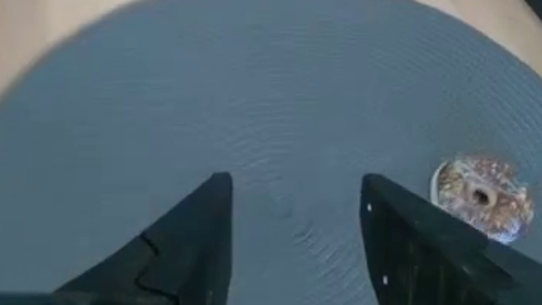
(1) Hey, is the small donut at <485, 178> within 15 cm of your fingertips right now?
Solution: nope
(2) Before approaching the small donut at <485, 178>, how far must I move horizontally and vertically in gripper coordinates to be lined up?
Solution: right: 11.8 cm; down: 6.3 cm
